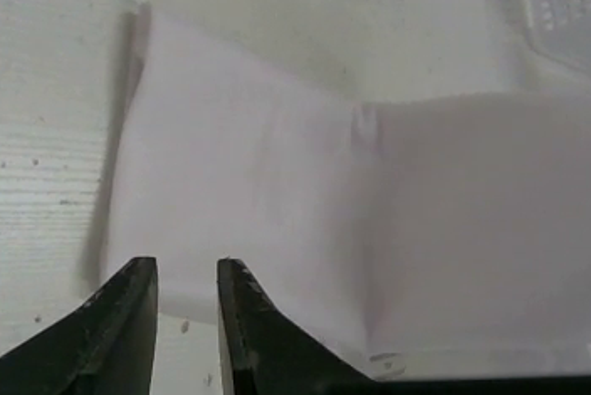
Would a move to the left bring the gripper in line with the white garment @ column 497, row 221? Write 1 for yes and 0 for no.
0

How far does the hand need to go straight ahead to be even with the white garment @ column 497, row 221?
10.4 cm

